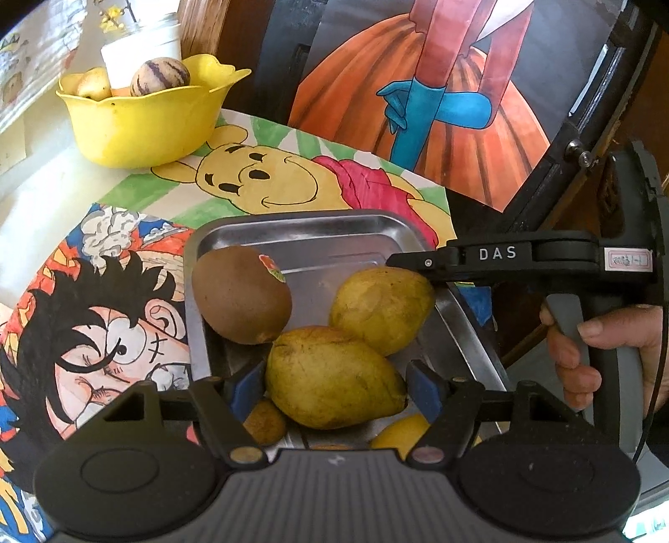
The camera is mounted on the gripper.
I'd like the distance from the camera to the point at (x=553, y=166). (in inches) About 24.3 inches
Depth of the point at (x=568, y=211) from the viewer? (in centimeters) About 64.9 centimeters
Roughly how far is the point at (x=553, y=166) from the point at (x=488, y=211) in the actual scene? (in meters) About 0.233 meters
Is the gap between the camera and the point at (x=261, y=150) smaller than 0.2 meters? No
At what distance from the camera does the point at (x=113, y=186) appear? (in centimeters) About 23.4 centimeters
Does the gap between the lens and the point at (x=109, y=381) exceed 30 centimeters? No
